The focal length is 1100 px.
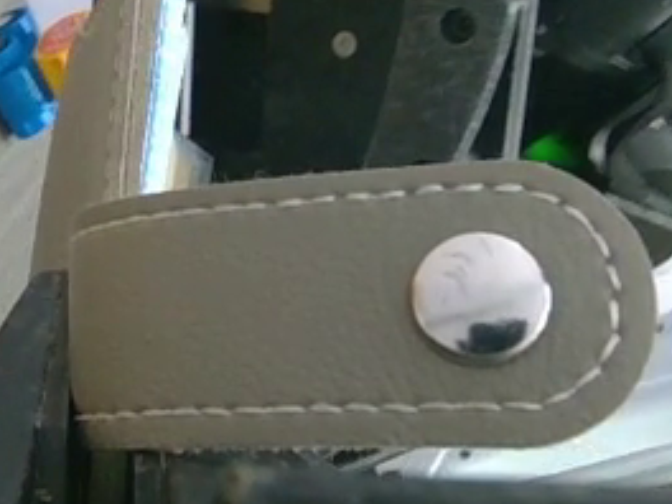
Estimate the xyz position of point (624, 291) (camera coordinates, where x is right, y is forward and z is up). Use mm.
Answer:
(22, 92, -3)

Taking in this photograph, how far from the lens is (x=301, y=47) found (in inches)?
9.97

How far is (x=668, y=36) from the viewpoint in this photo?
333 mm

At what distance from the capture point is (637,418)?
56.7 centimetres

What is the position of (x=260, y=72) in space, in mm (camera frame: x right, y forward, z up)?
(-18, 262, 43)

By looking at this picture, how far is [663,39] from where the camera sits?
1.095 feet

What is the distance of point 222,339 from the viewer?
100 millimetres

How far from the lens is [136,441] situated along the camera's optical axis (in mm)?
100

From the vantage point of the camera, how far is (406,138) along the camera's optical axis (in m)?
0.237

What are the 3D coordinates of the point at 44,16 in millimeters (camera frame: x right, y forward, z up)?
(-219, 796, 177)

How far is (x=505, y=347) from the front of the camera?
0.303 ft

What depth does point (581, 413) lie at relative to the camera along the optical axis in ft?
0.302
